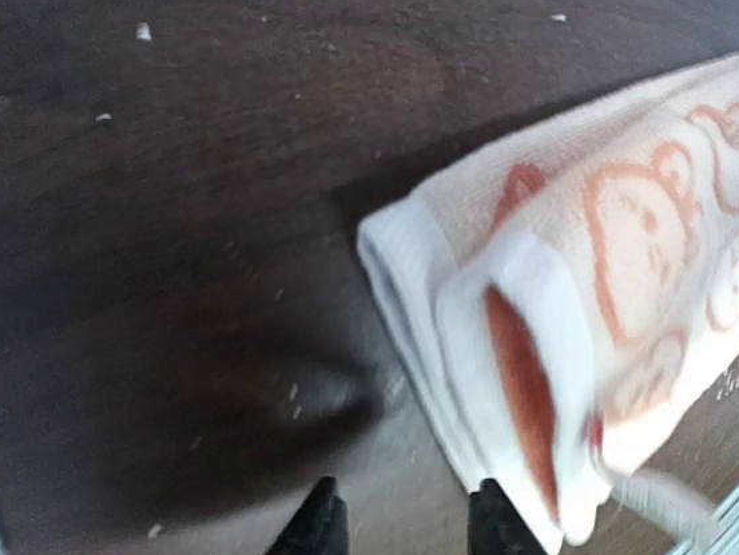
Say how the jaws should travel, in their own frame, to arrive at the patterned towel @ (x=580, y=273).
3.5 cm right, then 5.0 cm up, then 1.5 cm forward
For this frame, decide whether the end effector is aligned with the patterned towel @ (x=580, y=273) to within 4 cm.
no
